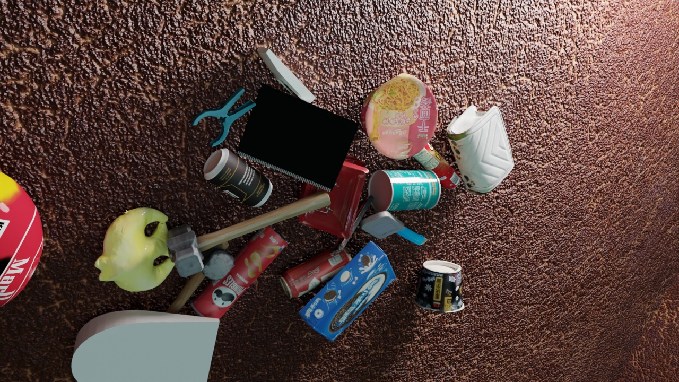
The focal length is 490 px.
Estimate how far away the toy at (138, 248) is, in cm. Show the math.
Edges: (134, 208), (134, 291)
Actual span across the view ~ 15.7 cm
Apparent span = 291 - 208 = 83 px
Depth = focal length * actual span / apparent span = 490 * 15.7 / 83 = 92.7 cm
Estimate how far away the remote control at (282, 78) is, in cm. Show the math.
Edges: (257, 48), (310, 102)
Actual span across the view ~ 14.8 cm
Apparent span = sqrt((310 - 257)**2 + (102 - 48)**2) = 76 px
Depth = focal length * actual span / apparent span = 490 * 14.8 / 76 = 95.4 cm
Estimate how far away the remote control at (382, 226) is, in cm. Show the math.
Edges: (359, 224), (404, 227)
Actual span across the view ~ 10.9 cm
Apparent span = sqrt((404 - 359)**2 + (227 - 224)**2) = 45 px
Depth = focal length * actual span / apparent span = 490 * 10.9 / 45 = 118.7 cm
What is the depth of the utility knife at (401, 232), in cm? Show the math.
Edges: (369, 216), (426, 241)
Actual span across the view ~ 16.2 cm
Apparent span = sqrt((426 - 369)**2 + (241 - 216)**2) = 62 px
Depth = focal length * actual span / apparent span = 490 * 16.2 / 62 = 128.0 cm
